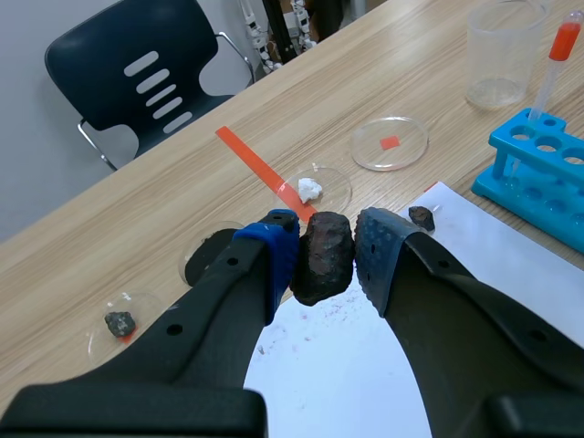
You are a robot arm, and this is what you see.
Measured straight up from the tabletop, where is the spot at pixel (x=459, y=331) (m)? Its height is 0.211 meters.
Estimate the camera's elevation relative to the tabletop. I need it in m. It's 0.303 meters up.
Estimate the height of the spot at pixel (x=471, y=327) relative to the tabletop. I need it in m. It's 0.216 meters up.
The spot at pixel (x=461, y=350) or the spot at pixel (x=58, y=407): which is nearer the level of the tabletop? It's the spot at pixel (x=461, y=350).
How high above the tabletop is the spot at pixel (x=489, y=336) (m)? It's 0.219 meters up.
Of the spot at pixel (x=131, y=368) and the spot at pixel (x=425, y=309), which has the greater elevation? It's the spot at pixel (x=131, y=368).
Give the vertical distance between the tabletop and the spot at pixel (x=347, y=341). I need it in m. It's 0.000 meters up.
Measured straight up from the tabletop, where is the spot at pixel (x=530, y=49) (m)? Its height is 0.069 meters.
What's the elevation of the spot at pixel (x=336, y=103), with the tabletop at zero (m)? It's 0.000 meters up.
